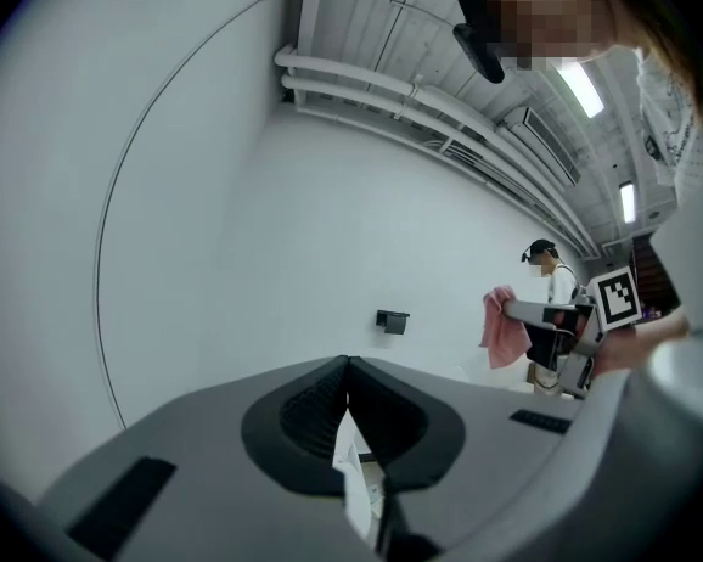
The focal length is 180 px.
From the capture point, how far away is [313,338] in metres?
1.05

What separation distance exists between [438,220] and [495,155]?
900mm

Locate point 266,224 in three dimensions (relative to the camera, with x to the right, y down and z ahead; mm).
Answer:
(-525, -349, 1045)

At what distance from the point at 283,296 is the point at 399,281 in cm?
74.7

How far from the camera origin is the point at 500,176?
151.5 cm

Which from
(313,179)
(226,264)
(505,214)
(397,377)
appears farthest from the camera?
(505,214)

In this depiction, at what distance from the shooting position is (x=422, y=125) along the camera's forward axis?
1442mm

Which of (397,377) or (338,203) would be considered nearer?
(397,377)

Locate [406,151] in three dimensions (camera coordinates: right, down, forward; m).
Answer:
(0.504, -1.148, 1.390)

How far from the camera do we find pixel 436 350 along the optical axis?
4.073 feet

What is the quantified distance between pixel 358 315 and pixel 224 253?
0.90 meters

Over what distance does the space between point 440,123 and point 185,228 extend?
180.7 cm

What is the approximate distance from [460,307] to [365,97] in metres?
1.73

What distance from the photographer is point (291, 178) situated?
111.1 centimetres

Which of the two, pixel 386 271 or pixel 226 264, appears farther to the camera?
pixel 386 271

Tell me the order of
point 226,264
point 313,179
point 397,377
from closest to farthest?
1. point 397,377
2. point 226,264
3. point 313,179

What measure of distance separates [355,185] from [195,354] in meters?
1.50

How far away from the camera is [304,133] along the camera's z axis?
3.836ft

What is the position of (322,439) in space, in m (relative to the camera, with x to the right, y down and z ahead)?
(-0.014, 0.081, 0.078)

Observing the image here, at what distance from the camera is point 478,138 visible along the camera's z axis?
1293mm

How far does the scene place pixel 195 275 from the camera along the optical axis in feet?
2.49

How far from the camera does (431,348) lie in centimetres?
123.3

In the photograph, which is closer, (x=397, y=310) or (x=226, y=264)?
(x=226, y=264)
